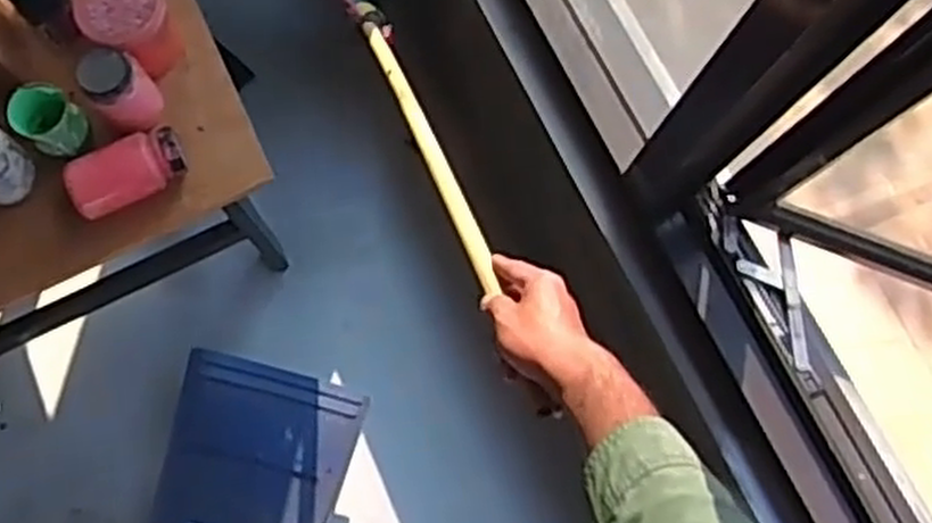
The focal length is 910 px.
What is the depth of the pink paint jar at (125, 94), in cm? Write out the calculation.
Endpoints: (86, 51), (152, 129)
Physical size ≈ 10.7 cm
Apparent size = √((152 − 86)² + (129 − 51)²) = 102 px
Distance from the camera = focal length × physical size / apparent size = 910 × 10.7 / 102 = 95.5 cm
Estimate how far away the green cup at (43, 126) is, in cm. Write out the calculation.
Endpoints: (6, 120), (89, 121)
Physical size ≈ 8.8 cm
Apparent size = √((89 − 6)² + (121 − 120)²) = 83 px
Distance from the camera = focal length × physical size / apparent size = 910 × 8.8 / 83 = 96.5 cm
